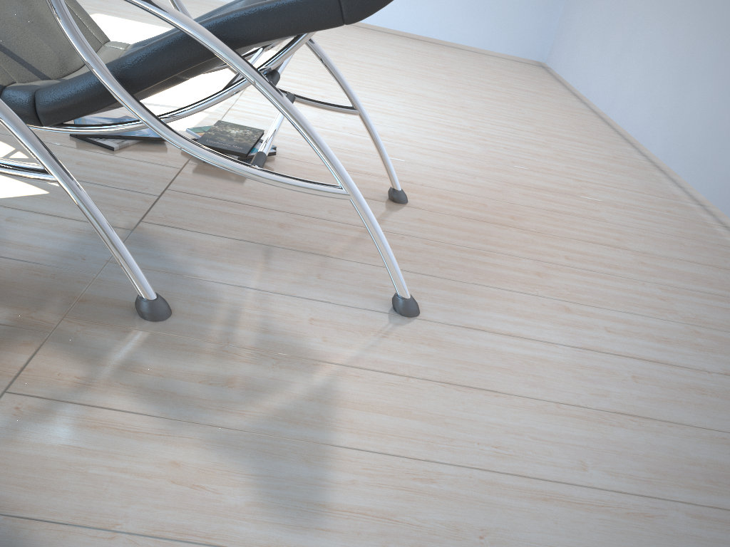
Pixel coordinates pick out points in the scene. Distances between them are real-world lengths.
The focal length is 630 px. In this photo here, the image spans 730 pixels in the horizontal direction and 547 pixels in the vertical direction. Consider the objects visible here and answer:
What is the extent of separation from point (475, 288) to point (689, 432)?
26.3 inches

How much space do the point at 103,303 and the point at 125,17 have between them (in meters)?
3.39

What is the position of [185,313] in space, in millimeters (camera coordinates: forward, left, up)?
(1465, 416, -93)

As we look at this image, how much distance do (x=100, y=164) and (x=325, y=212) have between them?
29.9 inches

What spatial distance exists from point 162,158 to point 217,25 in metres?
0.95

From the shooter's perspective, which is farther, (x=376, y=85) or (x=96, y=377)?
(x=376, y=85)

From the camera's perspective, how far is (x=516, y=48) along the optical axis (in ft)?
19.6

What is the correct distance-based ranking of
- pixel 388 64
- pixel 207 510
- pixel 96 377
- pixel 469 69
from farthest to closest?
pixel 469 69, pixel 388 64, pixel 96 377, pixel 207 510

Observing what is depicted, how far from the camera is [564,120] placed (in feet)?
13.6

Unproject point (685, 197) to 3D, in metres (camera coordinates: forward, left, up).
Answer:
(3.14, -1.59, 0.38)

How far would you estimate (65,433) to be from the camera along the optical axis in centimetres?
109

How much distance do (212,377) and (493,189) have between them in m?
1.71

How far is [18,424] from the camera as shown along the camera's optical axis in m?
1.09

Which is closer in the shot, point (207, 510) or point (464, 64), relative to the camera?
point (207, 510)

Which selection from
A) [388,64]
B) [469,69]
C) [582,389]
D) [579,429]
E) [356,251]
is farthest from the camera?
[469,69]

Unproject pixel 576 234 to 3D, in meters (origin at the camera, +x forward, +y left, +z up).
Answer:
(2.40, -0.80, 0.15)

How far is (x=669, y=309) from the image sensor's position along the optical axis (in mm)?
2003

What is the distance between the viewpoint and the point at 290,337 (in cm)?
147

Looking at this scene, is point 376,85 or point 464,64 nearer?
point 376,85

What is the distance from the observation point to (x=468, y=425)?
4.35 feet

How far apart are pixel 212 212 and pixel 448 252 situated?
75cm

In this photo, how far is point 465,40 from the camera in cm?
594

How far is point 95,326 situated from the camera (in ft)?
4.46
